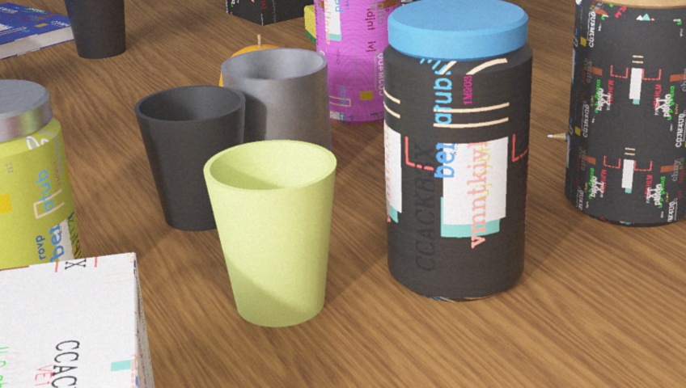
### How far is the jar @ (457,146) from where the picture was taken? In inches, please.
About 19.6 in.

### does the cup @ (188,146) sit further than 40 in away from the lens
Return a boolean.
False

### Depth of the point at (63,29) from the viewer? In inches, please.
About 41.1 in.

